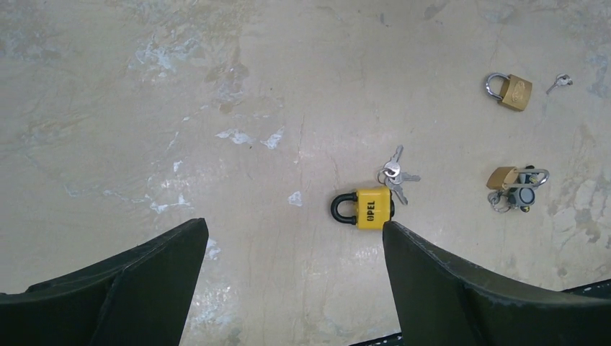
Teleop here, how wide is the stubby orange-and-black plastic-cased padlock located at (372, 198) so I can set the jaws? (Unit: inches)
approximately 1.7 in
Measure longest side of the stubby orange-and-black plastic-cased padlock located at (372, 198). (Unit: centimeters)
approximately 6.7 cm
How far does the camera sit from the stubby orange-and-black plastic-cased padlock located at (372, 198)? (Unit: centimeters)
approximately 33.1 cm
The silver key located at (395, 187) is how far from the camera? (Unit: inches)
approximately 14.3 in
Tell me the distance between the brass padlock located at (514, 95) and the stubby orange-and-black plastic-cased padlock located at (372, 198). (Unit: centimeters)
approximately 22.2 cm
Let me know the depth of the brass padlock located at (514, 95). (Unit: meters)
approximately 0.370 m
